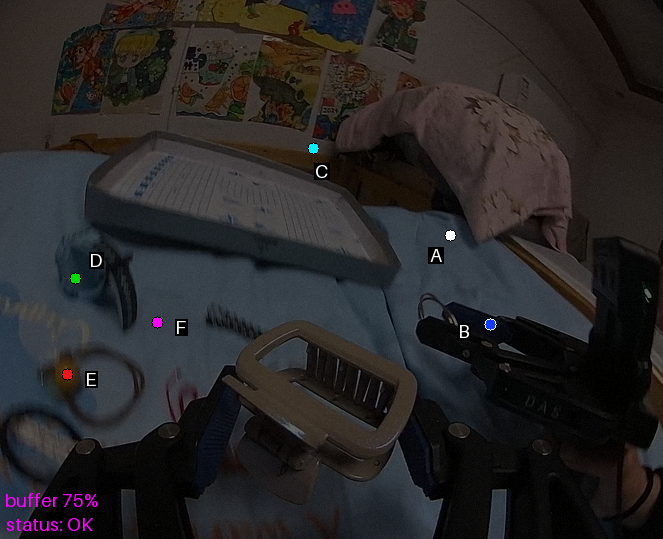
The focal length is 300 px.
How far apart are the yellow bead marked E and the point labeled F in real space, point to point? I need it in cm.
The vector from the yellow bead marked E to the point labeled F has a length of 8.4 centimeters.
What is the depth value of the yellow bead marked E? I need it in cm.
The camera is separated from the yellow bead marked E by 11.4 centimeters.
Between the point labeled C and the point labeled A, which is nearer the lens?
For the point labeled A versus the point labeled C, closer to the camera is the point labeled A.
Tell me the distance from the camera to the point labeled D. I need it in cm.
In this image, the depth of the point labeled D is roughly 16.7 centimeters.
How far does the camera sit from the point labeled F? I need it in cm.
The distance between the lens and the point labeled F is 19.3 centimeters.
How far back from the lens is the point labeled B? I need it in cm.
The point labeled B lies at roughly 19.7 centimeters from the camera.
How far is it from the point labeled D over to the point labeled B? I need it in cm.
distance from the point labeled D to the point labeled B is roughly 31.5 centimeters
